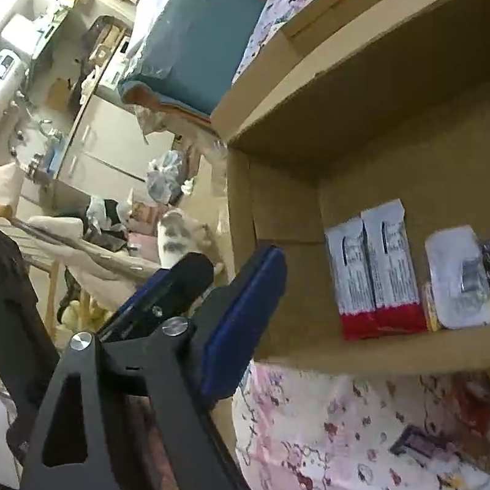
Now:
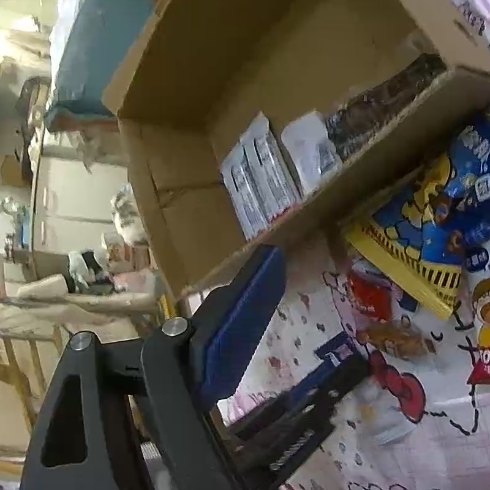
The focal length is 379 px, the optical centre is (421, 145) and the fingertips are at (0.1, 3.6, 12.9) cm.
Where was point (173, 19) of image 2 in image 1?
[336, 78]
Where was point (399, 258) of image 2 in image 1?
out of view
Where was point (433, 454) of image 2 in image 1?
out of view
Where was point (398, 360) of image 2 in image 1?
[478, 468]
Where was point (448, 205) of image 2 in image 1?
out of view
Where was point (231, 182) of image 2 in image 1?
[339, 251]
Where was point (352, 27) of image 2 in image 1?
out of view
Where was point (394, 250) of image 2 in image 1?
out of view
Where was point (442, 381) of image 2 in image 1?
out of view
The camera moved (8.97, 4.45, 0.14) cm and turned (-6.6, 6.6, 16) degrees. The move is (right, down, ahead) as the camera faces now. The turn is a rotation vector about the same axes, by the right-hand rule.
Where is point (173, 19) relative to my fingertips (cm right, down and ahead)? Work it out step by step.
Match in image 1: (336, 78)
Lens distortion: too large to triangulate
Depth ≈ 22.8 cm
Right of the camera ≈ -18.6 cm
Down from the camera ≈ -9.4 cm
From the fingertips = (right, down, depth) - fingertips = (-18.6, -9.4, 22.8) - (0.1, 3.6, 12.9) = (-18.7, -13.0, 9.9) cm
Between the fingers? no
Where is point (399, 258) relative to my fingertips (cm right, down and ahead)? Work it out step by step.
Match in image 1: out of view, so can't triangulate
Depth ≈ 19.1 cm
Right of the camera ≈ -1.2 cm
Down from the camera ≈ 5.9 cm
From the fingertips = (right, down, depth) - fingertips = (-1.2, 5.9, 19.1) - (0.1, 3.6, 12.9) = (-1.3, 2.3, 6.2) cm
Between the fingers? no
